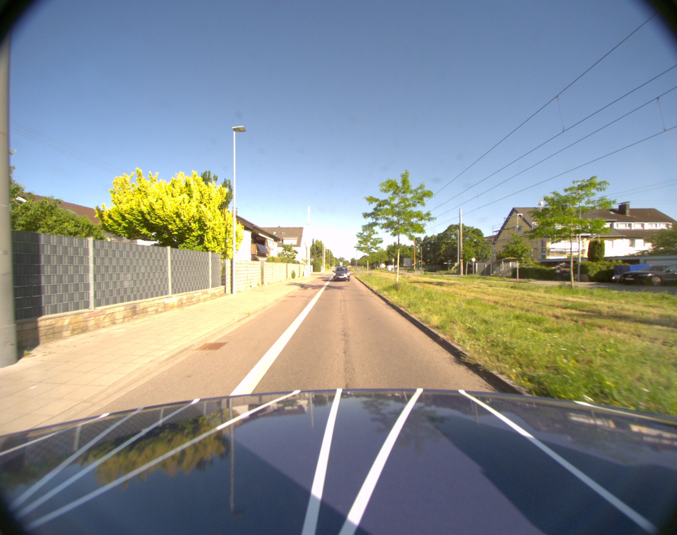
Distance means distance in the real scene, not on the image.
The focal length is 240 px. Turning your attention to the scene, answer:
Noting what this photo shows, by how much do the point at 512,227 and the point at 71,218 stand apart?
54886 millimetres

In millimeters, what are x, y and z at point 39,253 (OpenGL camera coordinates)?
(-5792, 318, -4587)

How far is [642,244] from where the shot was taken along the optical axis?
37156mm

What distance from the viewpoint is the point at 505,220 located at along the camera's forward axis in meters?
42.3

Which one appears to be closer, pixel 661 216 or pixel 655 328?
pixel 655 328

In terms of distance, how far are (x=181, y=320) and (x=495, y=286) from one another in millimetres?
19335

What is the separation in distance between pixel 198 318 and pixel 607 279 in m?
33.0

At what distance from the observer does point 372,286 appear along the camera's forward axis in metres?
17.6

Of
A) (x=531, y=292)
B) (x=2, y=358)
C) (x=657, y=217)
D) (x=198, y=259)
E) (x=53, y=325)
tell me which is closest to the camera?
(x=2, y=358)

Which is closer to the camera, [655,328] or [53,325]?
[53,325]

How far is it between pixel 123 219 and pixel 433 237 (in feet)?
228

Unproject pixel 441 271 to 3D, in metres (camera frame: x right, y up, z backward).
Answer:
(26.88, -0.28, -63.11)

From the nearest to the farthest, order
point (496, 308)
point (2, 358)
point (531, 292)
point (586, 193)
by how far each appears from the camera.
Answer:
point (2, 358) < point (496, 308) < point (586, 193) < point (531, 292)

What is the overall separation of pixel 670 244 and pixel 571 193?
30962 millimetres

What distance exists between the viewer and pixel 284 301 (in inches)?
485

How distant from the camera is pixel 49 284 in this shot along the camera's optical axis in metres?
4.72

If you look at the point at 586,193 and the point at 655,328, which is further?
the point at 586,193

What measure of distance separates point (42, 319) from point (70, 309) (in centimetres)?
48

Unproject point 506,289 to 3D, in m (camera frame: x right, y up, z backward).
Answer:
(11.09, -1.30, -15.81)

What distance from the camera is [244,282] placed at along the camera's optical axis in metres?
14.4

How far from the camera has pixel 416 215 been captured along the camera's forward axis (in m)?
13.7

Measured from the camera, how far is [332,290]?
16.8 m

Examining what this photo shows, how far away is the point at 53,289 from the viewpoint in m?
4.82
